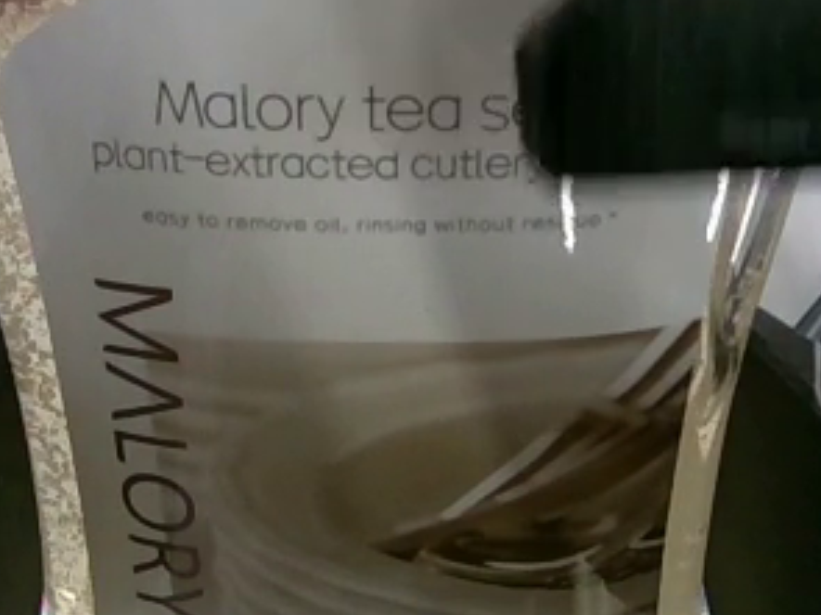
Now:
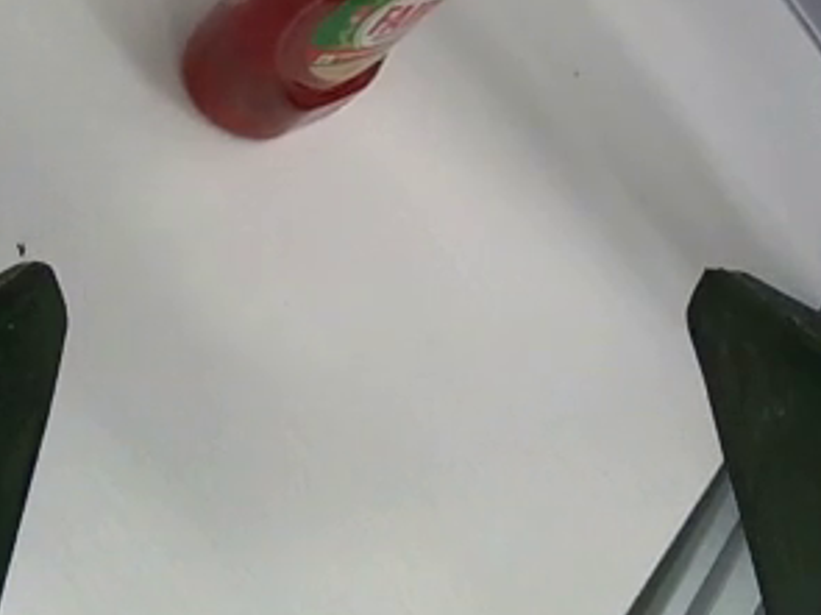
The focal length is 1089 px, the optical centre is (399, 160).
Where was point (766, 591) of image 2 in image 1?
on the gripper
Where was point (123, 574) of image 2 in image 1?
hidden
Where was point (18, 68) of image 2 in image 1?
out of view
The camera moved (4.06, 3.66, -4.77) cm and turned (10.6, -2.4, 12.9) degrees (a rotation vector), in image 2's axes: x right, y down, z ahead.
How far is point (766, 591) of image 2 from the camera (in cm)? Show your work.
In image 1: it moves with the camera, so can't triangulate
Depth ≈ 12.5 cm
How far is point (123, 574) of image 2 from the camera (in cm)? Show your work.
In image 1: hidden, so can't triangulate
Depth ≈ 32.7 cm
